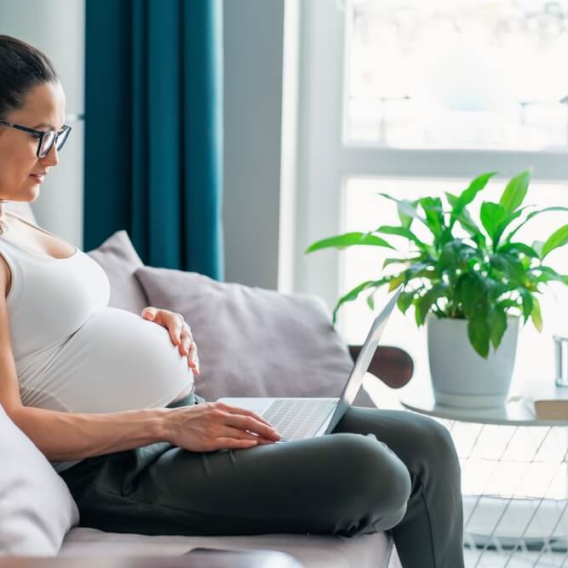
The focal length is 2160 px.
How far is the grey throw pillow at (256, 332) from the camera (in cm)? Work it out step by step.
Opposite edges: (150, 305), (348, 347)
Real size ≈ 31.5 cm
Size in the image = sqrt((348 - 150)^2 + (347 - 305)^2) = 202 px
Distance from the camera = focal length * real size / size in the image = 2160 * 31.5 / 202 = 336.8 cm
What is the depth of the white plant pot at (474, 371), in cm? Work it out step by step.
Opposite edges: (428, 359), (515, 359)
Real size ≈ 13.9 cm
Size in the image = 515 - 428 = 87 px
Distance from the camera = focal length * real size / size in the image = 2160 * 13.9 / 87 = 345.1 cm
